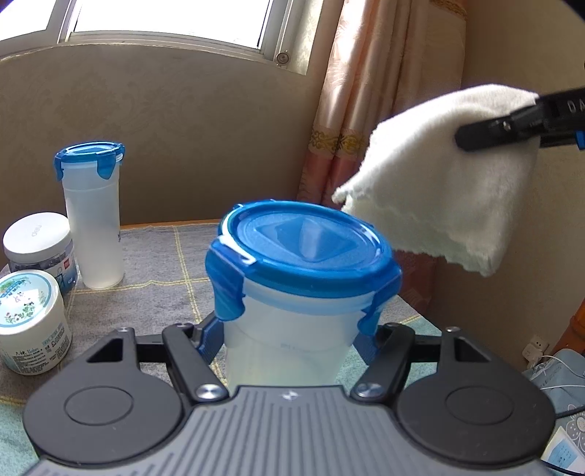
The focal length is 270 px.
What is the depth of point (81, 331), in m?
0.209
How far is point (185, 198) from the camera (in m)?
0.666
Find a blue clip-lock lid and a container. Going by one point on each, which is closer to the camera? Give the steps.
Blue clip-lock lid: pixel (297, 248), depth ≈ 9.7 cm
Container: pixel (301, 278), depth ≈ 7.7 cm
Depths: 7.7 < 9.7
Closer: container
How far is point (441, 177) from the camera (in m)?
0.161
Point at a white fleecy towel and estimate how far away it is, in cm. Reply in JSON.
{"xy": [437, 199], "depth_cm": 16.9}
